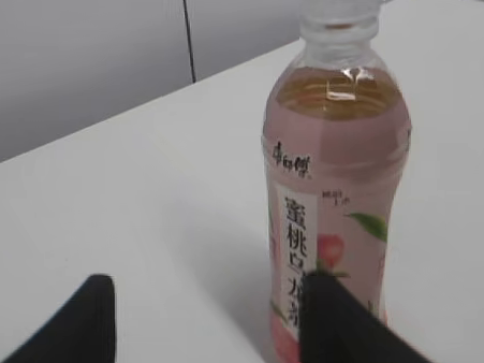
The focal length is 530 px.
Give me the fingertip distance to the bottle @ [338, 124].
1. 0.111 m 2. 0.216 m 3. 0.418 m
=> 1
